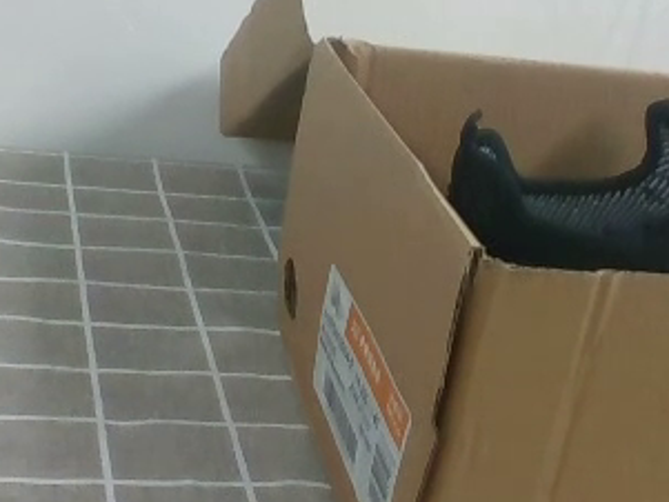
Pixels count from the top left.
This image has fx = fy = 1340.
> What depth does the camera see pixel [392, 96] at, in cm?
About 53.3 cm.
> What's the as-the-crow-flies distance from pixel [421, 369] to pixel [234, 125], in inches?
About 14.8 in.
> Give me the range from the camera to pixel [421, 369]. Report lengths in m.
About 0.378 m.
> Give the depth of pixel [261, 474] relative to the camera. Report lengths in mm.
About 470 mm.
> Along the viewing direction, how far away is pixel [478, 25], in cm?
About 75.4 cm.
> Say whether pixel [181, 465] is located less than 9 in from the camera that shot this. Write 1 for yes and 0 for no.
0
